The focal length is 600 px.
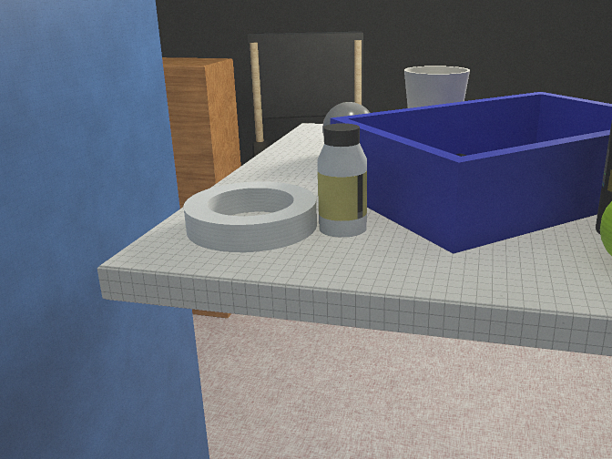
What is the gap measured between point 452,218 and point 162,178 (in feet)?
2.195

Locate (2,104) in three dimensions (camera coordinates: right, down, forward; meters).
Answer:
(-0.334, -0.138, 0.688)

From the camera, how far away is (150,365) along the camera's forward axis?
3.408 feet

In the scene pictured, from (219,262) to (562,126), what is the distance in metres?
0.460

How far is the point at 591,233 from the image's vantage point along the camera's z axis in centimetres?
50.2

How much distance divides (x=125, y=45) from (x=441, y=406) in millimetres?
1134

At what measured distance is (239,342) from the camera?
6.069 ft

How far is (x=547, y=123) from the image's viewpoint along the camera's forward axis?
2.360 feet

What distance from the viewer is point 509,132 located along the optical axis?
71.6 cm

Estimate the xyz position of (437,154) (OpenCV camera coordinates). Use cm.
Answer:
(10.4, -5.9, 47.0)

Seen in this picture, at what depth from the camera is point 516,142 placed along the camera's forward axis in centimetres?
72.6

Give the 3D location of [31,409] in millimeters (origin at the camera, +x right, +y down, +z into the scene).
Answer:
(-339, 223, 770)

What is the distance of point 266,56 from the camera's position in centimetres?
220.2

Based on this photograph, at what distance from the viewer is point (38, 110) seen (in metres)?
0.742

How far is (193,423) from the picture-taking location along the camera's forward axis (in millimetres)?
1216
